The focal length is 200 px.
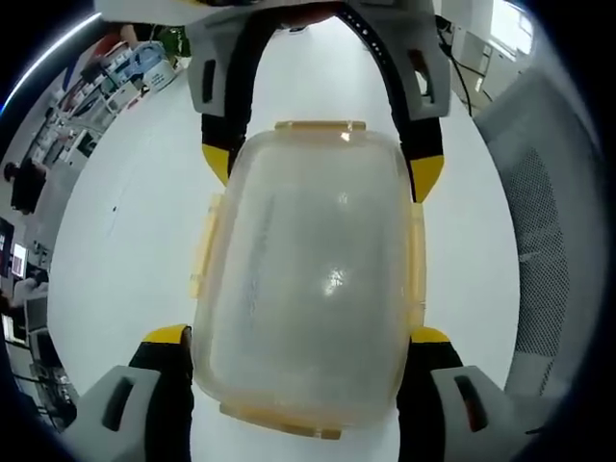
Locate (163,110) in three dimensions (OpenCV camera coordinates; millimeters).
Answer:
(-347, -303, 341)

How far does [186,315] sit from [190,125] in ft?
0.98

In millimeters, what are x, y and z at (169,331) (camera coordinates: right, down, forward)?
(-68, 50, 78)

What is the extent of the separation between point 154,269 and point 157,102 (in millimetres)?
534

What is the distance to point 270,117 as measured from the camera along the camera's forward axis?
23.9 centimetres

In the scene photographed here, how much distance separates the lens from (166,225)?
204mm

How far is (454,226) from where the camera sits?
15.5 cm

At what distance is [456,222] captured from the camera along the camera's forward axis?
15.6cm

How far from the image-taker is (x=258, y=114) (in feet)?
0.81

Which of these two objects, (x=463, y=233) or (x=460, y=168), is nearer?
(x=463, y=233)

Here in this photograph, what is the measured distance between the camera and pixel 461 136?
7.51 inches

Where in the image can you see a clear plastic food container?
(308,278)

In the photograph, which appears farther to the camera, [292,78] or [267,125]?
[292,78]

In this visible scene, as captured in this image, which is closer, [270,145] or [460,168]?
[270,145]

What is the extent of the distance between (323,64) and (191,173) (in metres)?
0.31

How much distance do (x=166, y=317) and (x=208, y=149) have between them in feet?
0.56

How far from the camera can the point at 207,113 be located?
0.315 ft

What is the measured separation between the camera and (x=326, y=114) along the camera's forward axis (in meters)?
0.23

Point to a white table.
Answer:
(124, 241)
